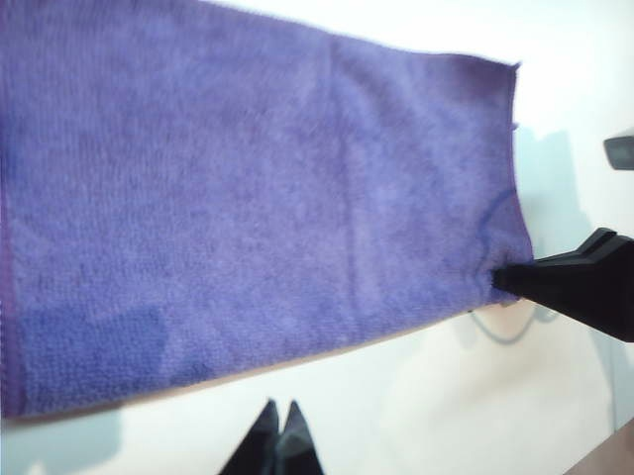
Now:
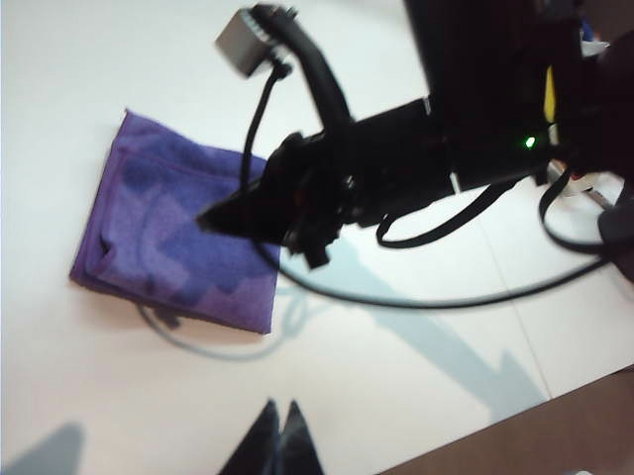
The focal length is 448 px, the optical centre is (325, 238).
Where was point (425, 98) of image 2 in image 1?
moved
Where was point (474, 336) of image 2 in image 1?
[566, 362]
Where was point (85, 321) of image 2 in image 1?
[6, 435]
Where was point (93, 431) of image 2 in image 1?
out of view
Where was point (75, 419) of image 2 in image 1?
out of view
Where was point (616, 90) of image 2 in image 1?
moved
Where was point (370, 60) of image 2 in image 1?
out of view
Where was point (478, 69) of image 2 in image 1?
moved
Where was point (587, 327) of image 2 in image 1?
out of view
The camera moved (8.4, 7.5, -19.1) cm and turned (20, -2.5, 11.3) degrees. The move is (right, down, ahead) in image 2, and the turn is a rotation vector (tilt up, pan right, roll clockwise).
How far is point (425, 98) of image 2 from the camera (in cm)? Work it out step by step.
Same point in image 1: it moved, so can't triangulate
Depth by eye ≈ 22.2 cm
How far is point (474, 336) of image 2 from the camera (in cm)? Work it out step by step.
Same point in image 1: (566, 362)
Lens distortion: small
Corrected for the turn = (566, 362) rotated by (-20, 2.5, -11.3) degrees = (674, 496)
Parallax in x = 674 - 474 = 200 px
Pixels from centre = 674 - 325 = 349 px
Depth = (focal length × move right - pixels from centre × move ahead) / parallax = (448 × 8.4 - 349 × (-19.1)) / 200 = (3763.2 - (-6665.9)) / 200 = 10429.1 / 200 = 52.1 cm
